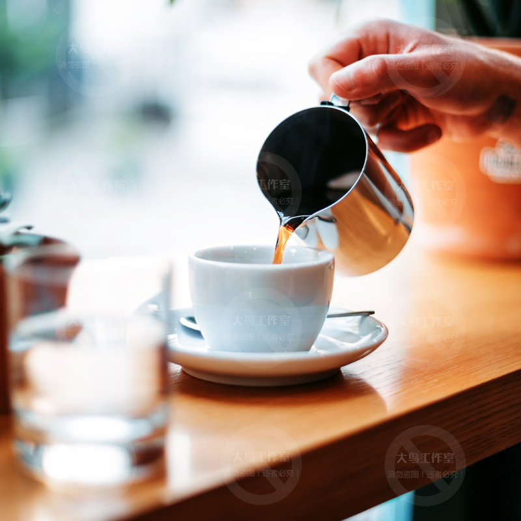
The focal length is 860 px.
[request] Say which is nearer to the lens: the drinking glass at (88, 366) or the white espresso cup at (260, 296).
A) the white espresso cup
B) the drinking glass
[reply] B
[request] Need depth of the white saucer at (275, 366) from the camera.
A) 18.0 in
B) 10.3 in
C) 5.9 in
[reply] A
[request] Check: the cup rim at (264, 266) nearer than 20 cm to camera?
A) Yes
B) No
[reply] B
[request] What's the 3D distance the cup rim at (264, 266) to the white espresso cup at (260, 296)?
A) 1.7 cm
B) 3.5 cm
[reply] A
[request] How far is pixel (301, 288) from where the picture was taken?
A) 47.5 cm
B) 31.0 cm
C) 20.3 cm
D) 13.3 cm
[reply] A
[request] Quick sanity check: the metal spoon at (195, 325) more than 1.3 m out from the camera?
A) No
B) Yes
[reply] A
